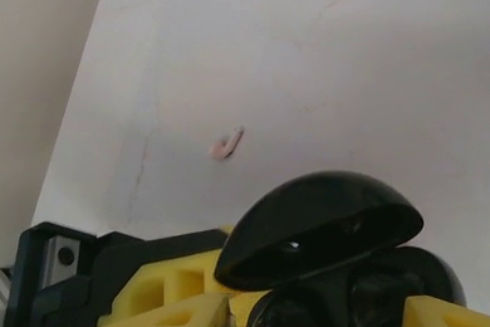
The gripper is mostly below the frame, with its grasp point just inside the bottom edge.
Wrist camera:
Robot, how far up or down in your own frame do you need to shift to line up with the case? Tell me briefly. A correction of 0.3 inches up.
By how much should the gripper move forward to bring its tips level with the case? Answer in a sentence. The case is 0.6 inches ahead.
